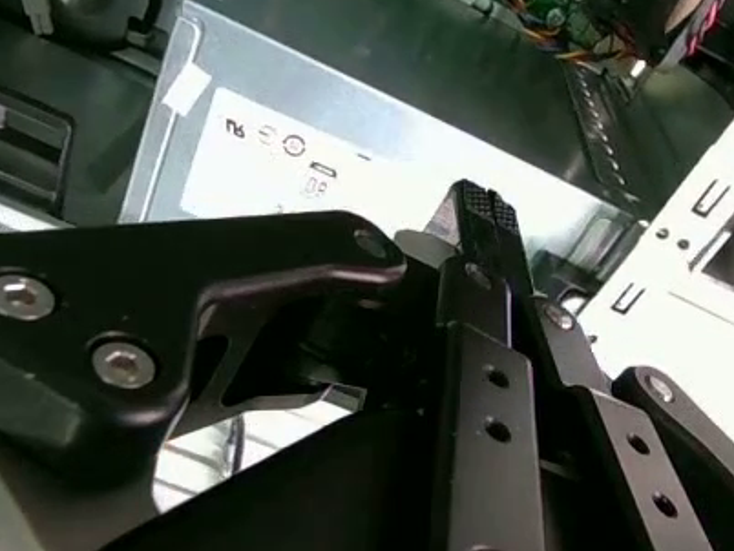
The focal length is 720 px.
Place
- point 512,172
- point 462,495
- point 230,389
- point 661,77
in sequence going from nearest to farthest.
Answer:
1. point 462,495
2. point 230,389
3. point 512,172
4. point 661,77

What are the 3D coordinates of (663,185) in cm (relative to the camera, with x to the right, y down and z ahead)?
(9.4, -2.9, 22.1)

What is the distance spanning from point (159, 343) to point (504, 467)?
0.039 meters

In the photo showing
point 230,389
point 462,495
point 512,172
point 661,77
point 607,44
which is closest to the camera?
point 462,495

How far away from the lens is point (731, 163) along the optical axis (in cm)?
17.7

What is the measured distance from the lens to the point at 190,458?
52.3 cm

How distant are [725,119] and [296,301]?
0.445 ft

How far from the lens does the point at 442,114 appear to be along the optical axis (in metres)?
0.202

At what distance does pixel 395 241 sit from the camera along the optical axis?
0.438ft

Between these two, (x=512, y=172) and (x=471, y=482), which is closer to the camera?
(x=471, y=482)

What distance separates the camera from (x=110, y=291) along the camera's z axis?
0.269 ft

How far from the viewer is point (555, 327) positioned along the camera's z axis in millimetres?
121

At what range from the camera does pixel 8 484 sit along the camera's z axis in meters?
0.069

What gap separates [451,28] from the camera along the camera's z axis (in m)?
0.273

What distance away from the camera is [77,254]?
0.281ft

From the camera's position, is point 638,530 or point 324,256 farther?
point 324,256

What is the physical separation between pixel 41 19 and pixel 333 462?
32.5 centimetres

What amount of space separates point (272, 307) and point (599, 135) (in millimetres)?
184

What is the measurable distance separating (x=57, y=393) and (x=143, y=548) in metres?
0.016

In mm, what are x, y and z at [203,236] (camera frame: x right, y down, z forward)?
(-22, -5, 99)

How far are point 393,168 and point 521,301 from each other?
0.298 feet

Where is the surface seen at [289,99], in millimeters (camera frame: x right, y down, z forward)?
(-21, -48, 201)

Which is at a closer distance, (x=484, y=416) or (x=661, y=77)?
(x=484, y=416)
